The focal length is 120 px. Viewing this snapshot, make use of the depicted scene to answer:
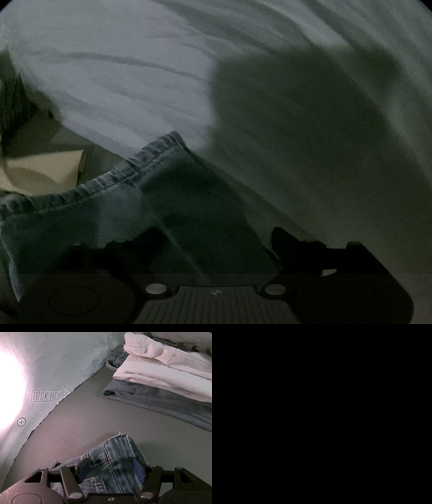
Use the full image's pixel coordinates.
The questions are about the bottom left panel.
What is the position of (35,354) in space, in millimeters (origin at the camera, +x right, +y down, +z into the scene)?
(-193, -178, 254)

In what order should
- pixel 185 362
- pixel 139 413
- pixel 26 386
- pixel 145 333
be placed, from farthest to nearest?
pixel 26 386
pixel 139 413
pixel 145 333
pixel 185 362

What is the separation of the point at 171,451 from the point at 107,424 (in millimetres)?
134

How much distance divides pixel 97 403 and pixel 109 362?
10.4 cm

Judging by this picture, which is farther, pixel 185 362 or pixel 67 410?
pixel 67 410

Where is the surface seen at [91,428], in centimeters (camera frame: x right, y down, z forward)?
(-3.0, 2.2, 24.8)

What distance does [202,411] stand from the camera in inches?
6.25

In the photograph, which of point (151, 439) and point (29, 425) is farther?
point (29, 425)

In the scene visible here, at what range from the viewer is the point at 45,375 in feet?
1.004

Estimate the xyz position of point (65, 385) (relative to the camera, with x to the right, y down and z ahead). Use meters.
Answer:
(-0.128, -0.106, 0.358)

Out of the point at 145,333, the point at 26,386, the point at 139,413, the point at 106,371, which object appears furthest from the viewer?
the point at 106,371

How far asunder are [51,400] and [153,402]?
0.295m

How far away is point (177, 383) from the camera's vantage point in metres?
0.143

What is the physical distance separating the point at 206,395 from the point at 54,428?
32.5 centimetres

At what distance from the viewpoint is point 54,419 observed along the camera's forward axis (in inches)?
12.30

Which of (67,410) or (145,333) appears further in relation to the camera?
(67,410)

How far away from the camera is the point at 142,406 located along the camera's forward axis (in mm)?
230

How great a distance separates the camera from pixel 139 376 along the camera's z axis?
0.588ft

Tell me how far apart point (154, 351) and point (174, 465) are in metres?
0.182

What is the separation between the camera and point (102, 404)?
0.281m

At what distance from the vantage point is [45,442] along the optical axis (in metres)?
0.271

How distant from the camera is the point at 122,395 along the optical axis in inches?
9.94

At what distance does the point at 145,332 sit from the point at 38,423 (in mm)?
362
